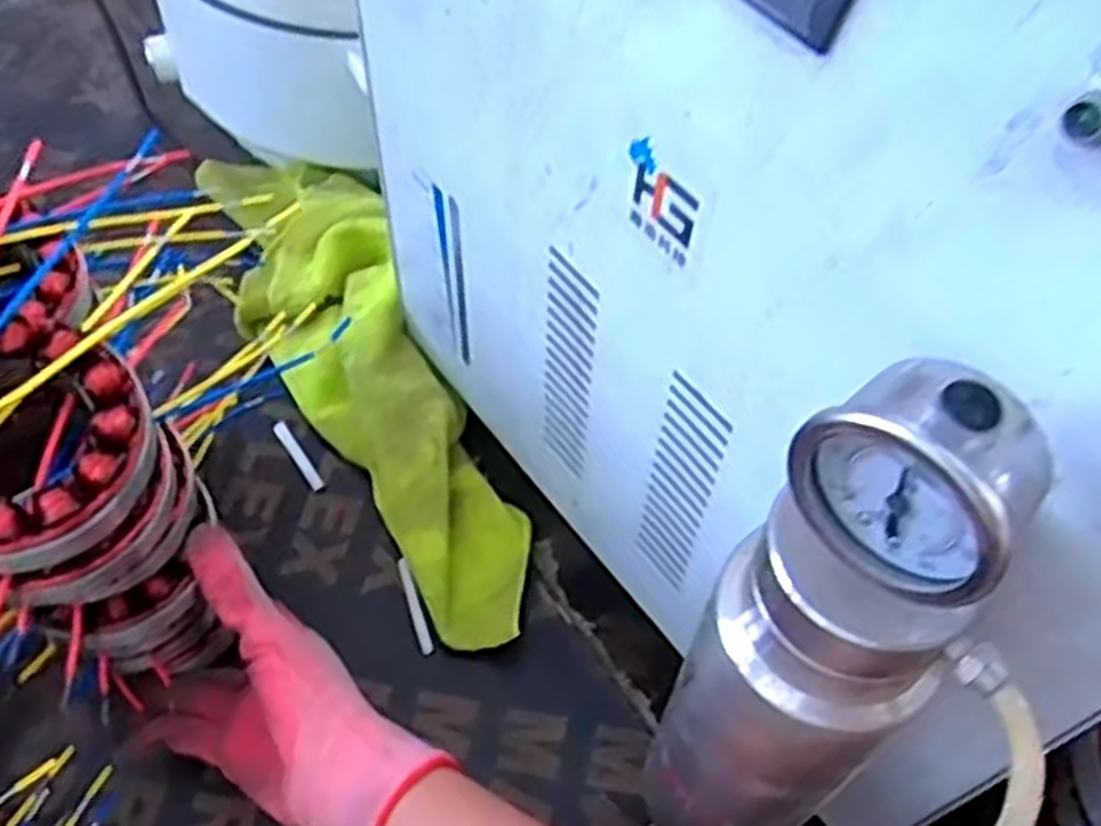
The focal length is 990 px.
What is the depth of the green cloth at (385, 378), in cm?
58.8
